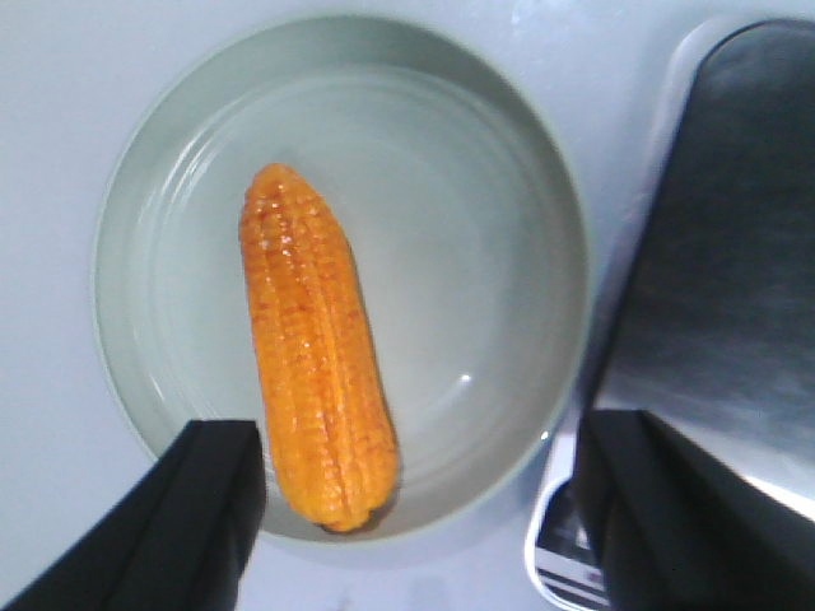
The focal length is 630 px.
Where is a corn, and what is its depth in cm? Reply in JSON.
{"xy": [333, 444], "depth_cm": 21.5}
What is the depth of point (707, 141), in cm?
18.9
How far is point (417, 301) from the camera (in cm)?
24.7
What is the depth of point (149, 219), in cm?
26.3
